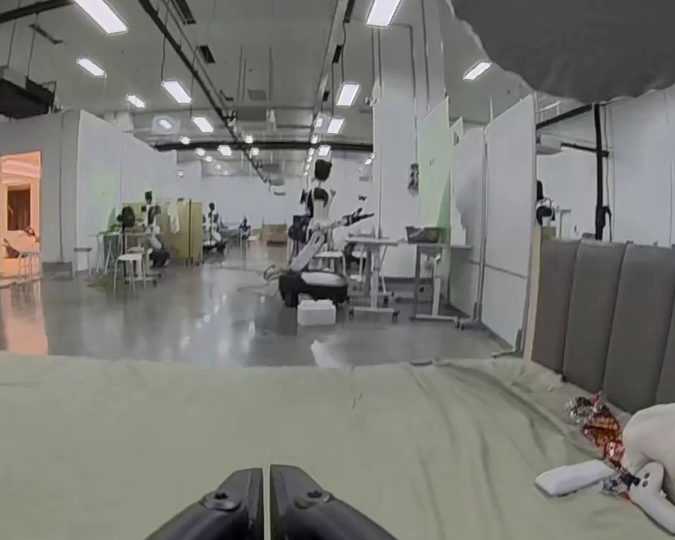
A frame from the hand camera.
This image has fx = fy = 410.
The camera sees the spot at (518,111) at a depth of 2649 millimeters.
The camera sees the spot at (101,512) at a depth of 399 millimeters.
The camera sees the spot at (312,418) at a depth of 742 millimeters.
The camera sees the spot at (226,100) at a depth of 7176 millimeters.
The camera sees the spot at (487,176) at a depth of 3365 millimeters.
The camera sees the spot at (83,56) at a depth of 5775 millimeters.
